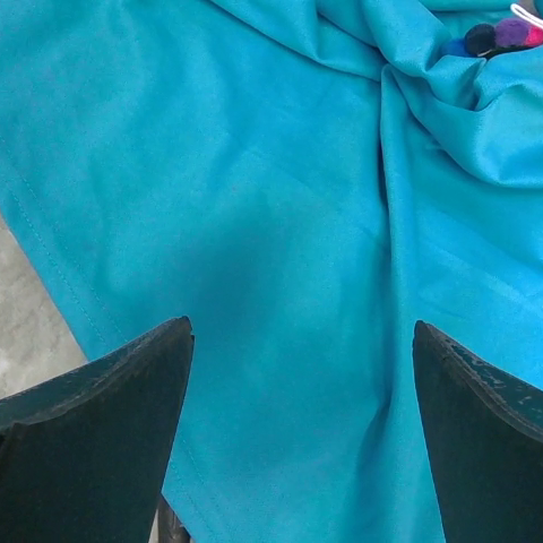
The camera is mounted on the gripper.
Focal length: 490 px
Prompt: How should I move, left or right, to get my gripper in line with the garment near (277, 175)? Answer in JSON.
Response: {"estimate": "left"}

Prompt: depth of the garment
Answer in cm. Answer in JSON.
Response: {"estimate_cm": 27.7}

